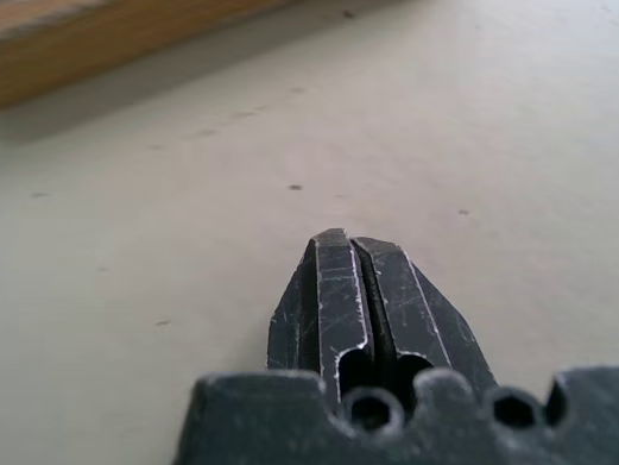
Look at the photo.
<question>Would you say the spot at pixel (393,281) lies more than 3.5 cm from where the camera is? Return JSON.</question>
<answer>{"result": true}</answer>
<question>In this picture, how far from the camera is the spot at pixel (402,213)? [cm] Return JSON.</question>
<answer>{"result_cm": 12.6}</answer>
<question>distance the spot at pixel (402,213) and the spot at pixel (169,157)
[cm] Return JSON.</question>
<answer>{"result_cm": 6.7}</answer>
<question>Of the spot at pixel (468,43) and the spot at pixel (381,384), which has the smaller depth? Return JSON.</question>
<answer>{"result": "spot at pixel (381,384)"}</answer>
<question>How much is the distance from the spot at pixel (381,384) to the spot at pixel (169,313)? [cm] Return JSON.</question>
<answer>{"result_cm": 6.3}</answer>
